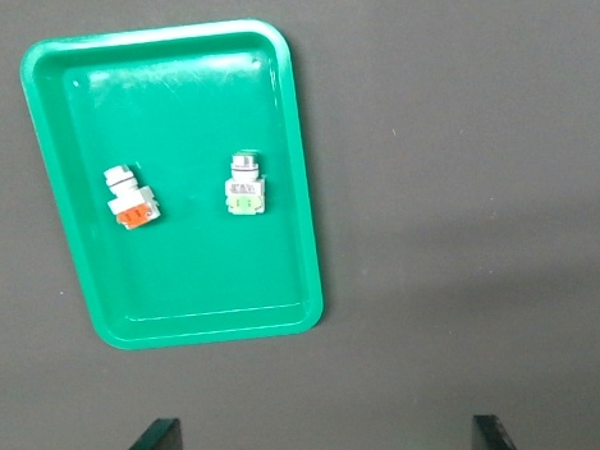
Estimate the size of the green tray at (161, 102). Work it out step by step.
True size ≈ 33.3 cm
Opposite edges: (151, 29), (191, 343)
Size in the image = √((191 - 151)² + (343 - 29)²) = 317 px
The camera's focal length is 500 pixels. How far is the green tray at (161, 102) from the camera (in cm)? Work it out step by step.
Depth = focal length × true size / size in the image = 500 × 33.3 / 317 = 52.5 cm
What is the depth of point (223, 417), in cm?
63.7
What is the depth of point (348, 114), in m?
0.524
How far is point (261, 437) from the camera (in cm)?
64.8
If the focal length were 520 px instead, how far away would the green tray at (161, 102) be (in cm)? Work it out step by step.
Depth = focal length × true size / size in the image = 520 × 33.3 / 317 = 54.6 cm
